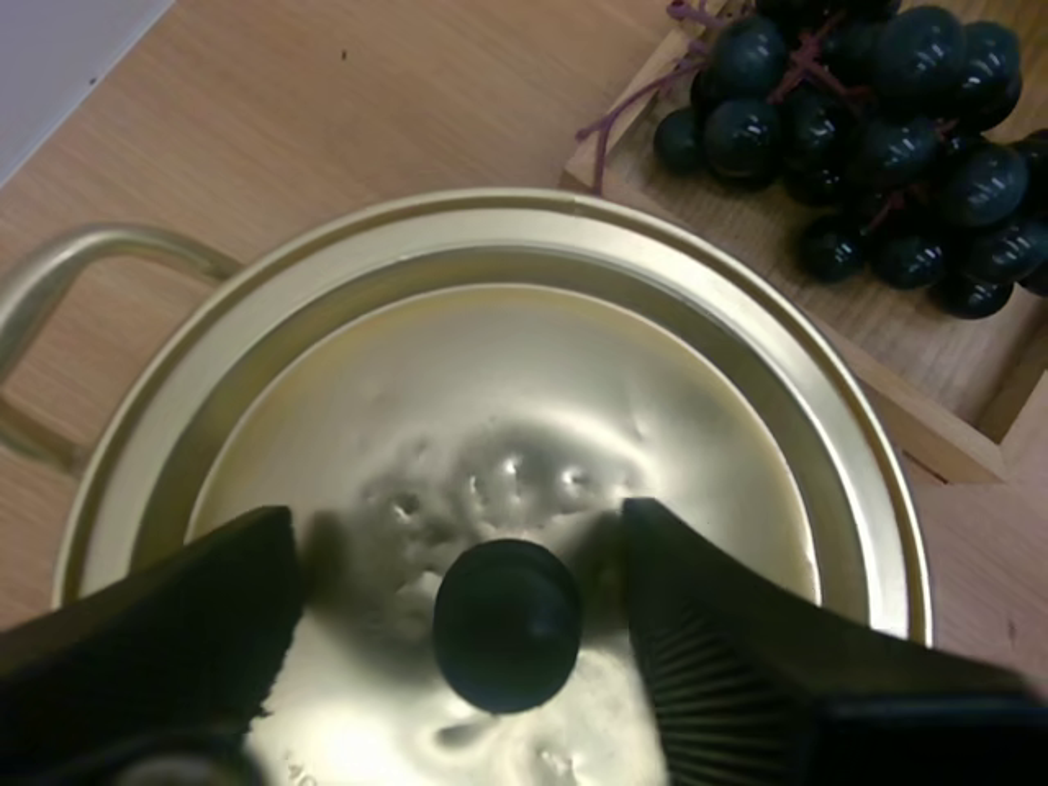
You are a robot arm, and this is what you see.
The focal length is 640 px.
Query: Along the camera axes (x right, y down, z forward), how far is the lid from the camera in each direction? Give signed values in centimeters.
Result: (0.1, 0.1, 13.1)
Query: Give the position of the black knob in the camera frame (x right, y down, z forward), in centimeters.
Result: (-0.4, 3.6, 9.7)
